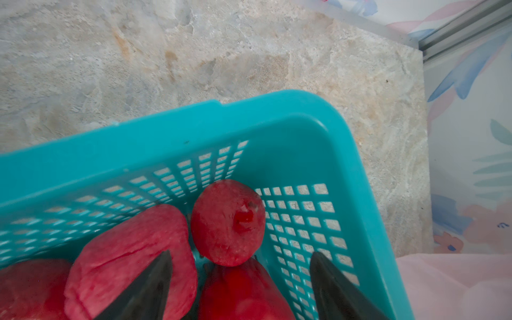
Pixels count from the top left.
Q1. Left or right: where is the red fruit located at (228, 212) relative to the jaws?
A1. Left for the red fruit located at (228, 212).

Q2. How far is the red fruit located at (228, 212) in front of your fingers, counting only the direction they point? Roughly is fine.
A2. Still 3 centimetres.

